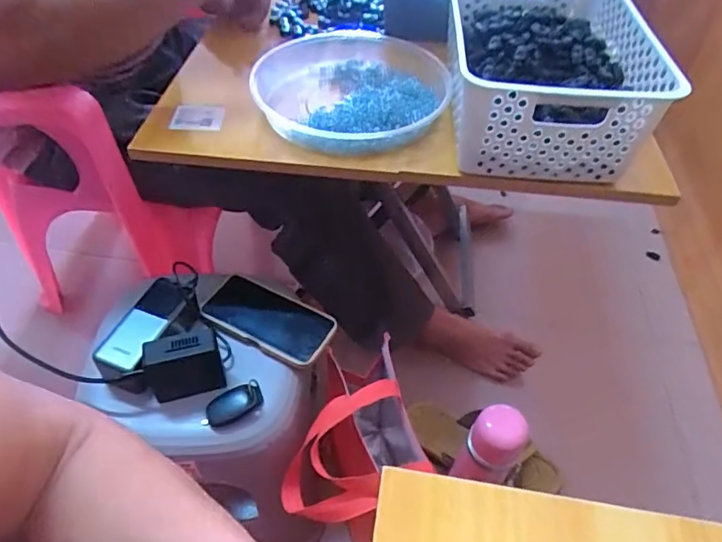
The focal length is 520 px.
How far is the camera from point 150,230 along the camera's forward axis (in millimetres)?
806

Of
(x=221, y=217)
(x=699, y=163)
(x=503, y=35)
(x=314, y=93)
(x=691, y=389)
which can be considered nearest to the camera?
(x=503, y=35)

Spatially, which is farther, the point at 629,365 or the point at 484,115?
the point at 629,365

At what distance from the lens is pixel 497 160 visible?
0.521 meters

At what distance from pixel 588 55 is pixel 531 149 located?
0.528ft

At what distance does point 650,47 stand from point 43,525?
0.621 meters

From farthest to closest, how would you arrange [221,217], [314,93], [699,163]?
[699,163] → [221,217] → [314,93]

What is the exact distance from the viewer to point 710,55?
1122 mm

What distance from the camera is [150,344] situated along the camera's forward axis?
55.5 centimetres

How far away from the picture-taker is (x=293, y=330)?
643 millimetres

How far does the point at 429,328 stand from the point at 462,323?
59mm

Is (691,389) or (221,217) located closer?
(221,217)

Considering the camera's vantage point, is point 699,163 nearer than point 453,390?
No

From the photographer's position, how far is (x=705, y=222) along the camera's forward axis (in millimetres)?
1050

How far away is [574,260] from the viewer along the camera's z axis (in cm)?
116.1

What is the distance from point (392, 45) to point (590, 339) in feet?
2.499

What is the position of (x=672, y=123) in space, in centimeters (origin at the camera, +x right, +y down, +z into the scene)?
(77.9, -36.9, 130.6)

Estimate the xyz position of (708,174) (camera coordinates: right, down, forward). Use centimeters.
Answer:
(72.0, -19.9, 108.3)

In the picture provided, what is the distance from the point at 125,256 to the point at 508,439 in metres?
0.880

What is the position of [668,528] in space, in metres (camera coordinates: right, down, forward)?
(0.192, 0.161, 0.327)

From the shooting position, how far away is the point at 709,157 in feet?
3.596

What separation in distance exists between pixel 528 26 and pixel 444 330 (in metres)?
0.496

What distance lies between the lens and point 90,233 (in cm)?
107.4
